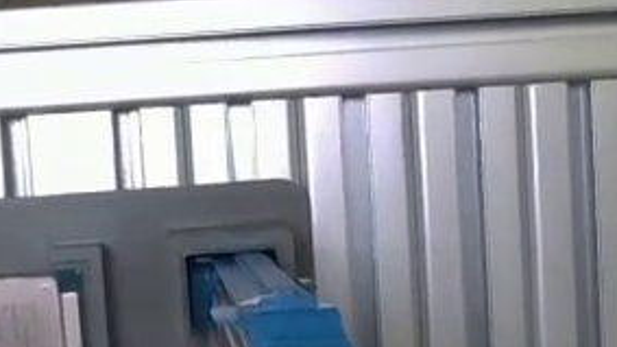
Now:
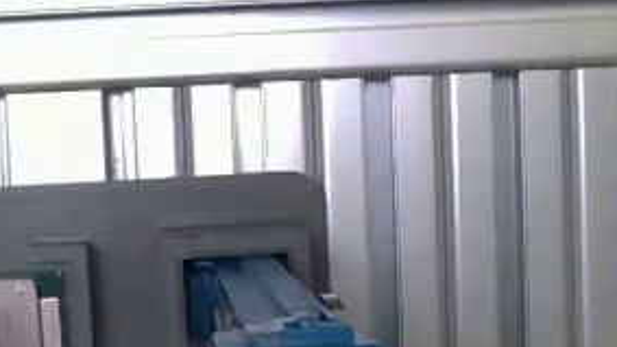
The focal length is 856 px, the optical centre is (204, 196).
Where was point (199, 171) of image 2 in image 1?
[198, 180]
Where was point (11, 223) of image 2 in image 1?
[35, 228]
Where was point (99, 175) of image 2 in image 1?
[110, 185]
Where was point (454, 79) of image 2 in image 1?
[421, 96]
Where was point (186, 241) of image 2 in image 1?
[188, 240]
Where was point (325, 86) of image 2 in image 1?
[308, 103]
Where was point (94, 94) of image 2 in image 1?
[105, 114]
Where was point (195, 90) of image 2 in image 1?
[193, 109]
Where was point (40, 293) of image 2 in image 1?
[61, 289]
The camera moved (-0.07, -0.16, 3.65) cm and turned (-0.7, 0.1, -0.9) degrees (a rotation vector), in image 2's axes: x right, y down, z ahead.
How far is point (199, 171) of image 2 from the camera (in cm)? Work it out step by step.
Same point in image 1: (198, 180)
Lens distortion: small
With the camera's turn undone = (198, 180) rotated by (0.7, -0.1, 0.9) degrees = (197, 169)
Disparity in x = 197 - 199 = -2 px, too small to triangulate
Estimated depth ≈ 26.5 cm
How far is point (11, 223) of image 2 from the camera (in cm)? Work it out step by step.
Same point in image 1: (35, 228)
Lens distortion: small
With the camera's turn undone = (35, 228) rotated by (0.7, -0.1, 0.9) degrees = (33, 215)
Disparity in x = 33 - 11 = 22 px
Pixels from centre = 33 - 204 = -171 px
Depth = (focal length · move right - pixels from centre · move ahead) / disparity = (856 · (-0.07) - (-171) · 3.65) / 22 = (-59.92 - (-624.15)) / 22 = 564.23 / 22 = 25.6 cm
